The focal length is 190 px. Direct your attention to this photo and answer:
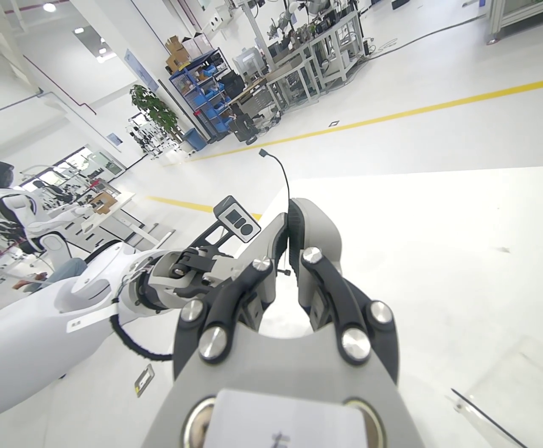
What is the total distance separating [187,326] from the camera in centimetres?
6.6

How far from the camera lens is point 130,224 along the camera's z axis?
228.6cm

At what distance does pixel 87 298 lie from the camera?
22.5cm

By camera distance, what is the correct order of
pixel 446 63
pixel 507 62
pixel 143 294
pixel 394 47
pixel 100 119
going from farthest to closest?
pixel 100 119, pixel 394 47, pixel 446 63, pixel 507 62, pixel 143 294

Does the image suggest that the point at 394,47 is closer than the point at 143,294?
No

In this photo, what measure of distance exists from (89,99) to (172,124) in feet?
6.923

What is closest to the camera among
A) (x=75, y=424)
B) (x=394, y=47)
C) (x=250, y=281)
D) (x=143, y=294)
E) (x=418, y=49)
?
(x=250, y=281)

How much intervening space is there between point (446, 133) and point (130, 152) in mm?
7293

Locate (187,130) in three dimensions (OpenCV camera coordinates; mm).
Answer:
(-2777, -2171, 5197)

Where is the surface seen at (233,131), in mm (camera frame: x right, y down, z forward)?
(-1136, -1626, 3934)

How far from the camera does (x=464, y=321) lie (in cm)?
24.0

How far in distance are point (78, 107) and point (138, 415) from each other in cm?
687.1

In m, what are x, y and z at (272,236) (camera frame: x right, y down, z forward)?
(-0.008, 0.014, 0.101)

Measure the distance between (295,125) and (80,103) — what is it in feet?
18.874

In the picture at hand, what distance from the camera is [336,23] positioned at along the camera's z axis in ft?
10.343

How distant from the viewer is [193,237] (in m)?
2.192

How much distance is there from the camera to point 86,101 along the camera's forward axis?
4827mm

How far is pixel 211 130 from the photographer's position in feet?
16.444

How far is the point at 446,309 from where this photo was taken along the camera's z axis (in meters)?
0.256

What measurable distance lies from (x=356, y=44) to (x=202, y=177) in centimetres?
387.1

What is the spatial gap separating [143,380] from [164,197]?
128.07 inches

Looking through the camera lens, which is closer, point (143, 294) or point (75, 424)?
point (143, 294)

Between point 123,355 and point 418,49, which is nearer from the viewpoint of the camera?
point 123,355
